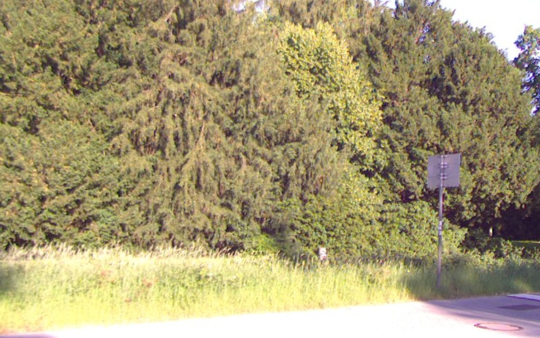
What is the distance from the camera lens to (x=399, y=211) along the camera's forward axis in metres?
35.1

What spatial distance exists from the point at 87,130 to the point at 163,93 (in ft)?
12.4

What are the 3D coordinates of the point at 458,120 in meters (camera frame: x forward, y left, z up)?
(35.34, -9.89, 2.45)

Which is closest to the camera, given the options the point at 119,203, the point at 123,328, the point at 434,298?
the point at 123,328

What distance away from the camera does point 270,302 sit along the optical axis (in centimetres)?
1253

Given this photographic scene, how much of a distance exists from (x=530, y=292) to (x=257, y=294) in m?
8.10

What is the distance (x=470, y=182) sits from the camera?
34.6 meters

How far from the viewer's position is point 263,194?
29.7 m

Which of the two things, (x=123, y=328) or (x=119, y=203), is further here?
(x=119, y=203)

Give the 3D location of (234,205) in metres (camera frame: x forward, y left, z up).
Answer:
(29.62, 1.53, -1.52)

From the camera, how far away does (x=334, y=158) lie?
112 ft

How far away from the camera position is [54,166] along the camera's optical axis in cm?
2707

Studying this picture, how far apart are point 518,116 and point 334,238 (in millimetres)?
13828

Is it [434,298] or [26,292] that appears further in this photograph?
[434,298]

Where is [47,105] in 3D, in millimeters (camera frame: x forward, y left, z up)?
(30666, 9777, 2629)

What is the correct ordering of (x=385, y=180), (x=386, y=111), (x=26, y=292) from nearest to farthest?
(x=26, y=292) → (x=385, y=180) → (x=386, y=111)

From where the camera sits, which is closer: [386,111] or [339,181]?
[339,181]

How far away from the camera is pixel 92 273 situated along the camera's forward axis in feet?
37.8

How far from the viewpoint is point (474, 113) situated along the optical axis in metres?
37.7

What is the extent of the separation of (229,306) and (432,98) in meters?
27.9

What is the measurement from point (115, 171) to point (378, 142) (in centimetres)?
1532

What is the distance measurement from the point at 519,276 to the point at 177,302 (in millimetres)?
10965

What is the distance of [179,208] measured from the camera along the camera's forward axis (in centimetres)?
3093
